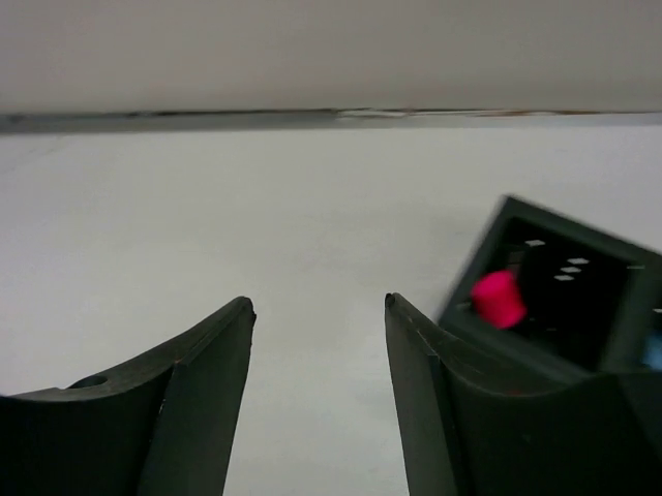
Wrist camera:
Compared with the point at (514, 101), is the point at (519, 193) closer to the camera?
yes

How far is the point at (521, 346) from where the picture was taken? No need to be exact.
22cm

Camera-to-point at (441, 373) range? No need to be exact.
8cm

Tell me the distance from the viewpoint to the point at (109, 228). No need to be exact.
47cm

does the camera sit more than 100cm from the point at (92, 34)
no

